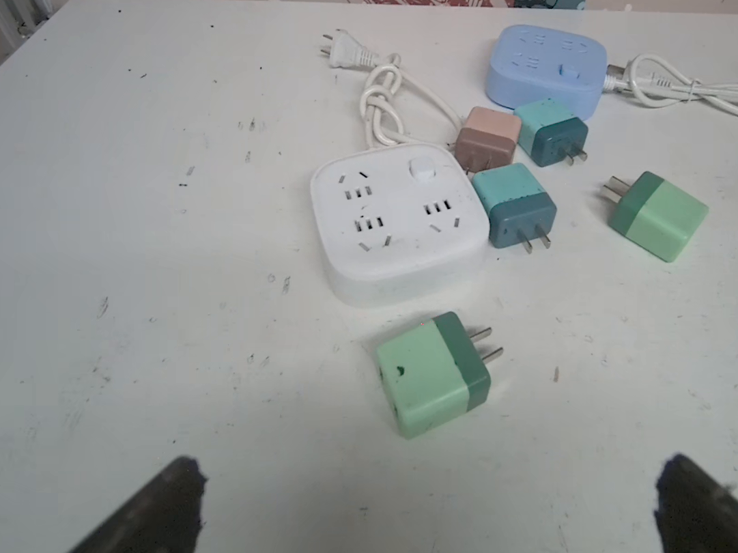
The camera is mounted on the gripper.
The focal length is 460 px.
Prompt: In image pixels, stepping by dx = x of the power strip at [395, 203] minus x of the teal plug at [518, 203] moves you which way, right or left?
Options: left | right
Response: left

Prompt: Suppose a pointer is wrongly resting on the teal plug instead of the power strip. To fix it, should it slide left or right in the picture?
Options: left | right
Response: left

